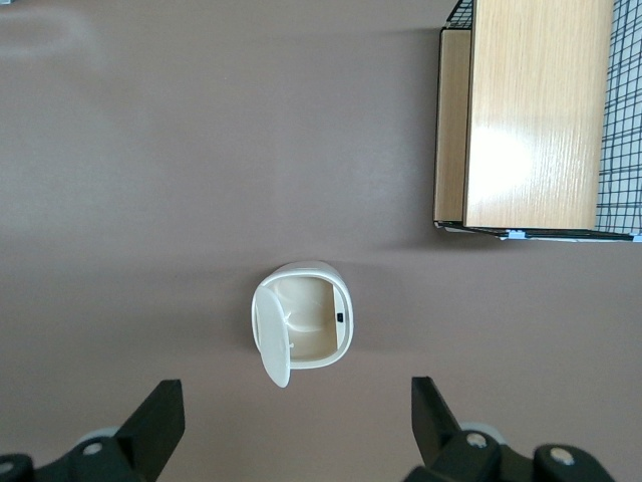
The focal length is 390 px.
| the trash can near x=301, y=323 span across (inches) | 5.6 |
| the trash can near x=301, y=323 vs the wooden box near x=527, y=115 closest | wooden box |
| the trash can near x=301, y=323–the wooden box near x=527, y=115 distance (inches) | 17.4 |
